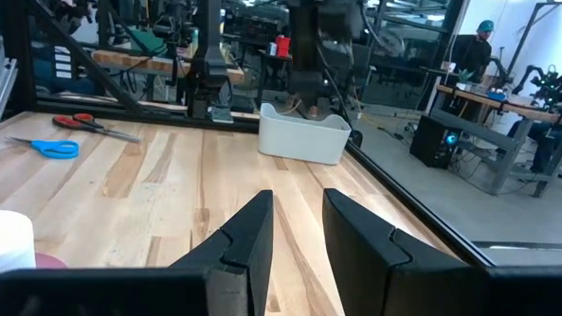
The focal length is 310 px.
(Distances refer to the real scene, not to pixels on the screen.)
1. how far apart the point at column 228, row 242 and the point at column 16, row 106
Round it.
About 32 inches.
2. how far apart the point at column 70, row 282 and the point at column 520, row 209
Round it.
About 142 inches.
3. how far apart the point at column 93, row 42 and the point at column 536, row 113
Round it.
About 138 inches.
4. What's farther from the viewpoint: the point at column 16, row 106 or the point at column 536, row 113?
The point at column 536, row 113.
